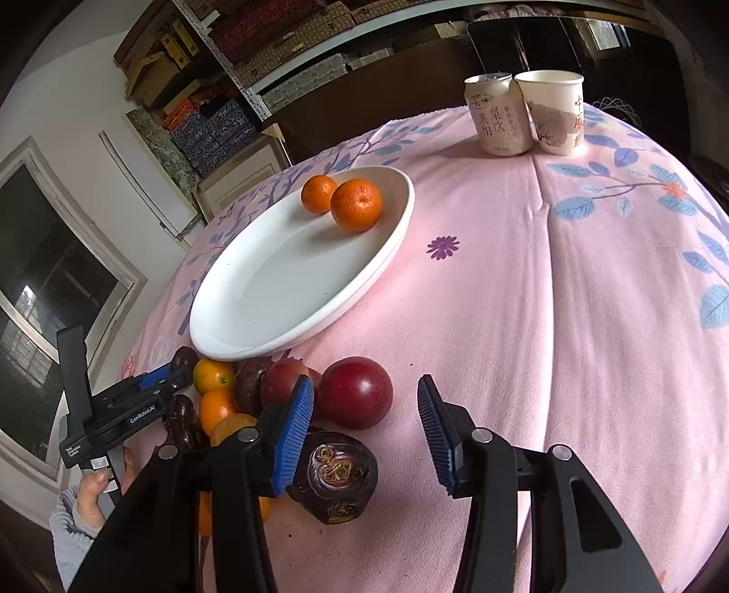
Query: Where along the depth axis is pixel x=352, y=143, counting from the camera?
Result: approximately 45.2cm
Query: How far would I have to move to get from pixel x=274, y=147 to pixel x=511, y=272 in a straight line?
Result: approximately 119.1cm
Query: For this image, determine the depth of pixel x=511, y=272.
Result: approximately 16.0cm
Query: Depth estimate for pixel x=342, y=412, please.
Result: approximately 12.6cm
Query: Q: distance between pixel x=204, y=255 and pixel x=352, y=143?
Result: approximately 35.5cm
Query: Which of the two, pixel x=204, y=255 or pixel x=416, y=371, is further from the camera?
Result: pixel x=204, y=255
